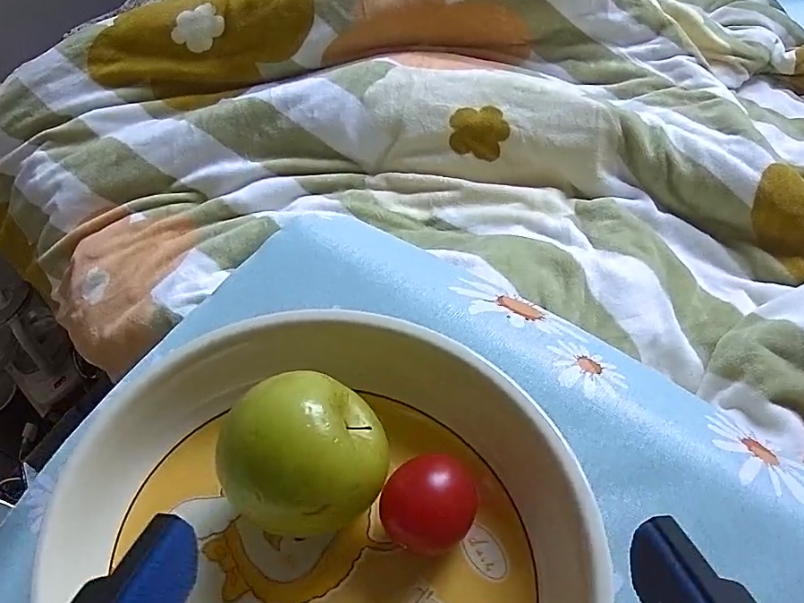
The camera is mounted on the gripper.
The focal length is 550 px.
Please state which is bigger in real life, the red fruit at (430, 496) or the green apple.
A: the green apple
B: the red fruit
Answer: A: the green apple
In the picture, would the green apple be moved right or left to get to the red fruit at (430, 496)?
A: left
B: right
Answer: B: right
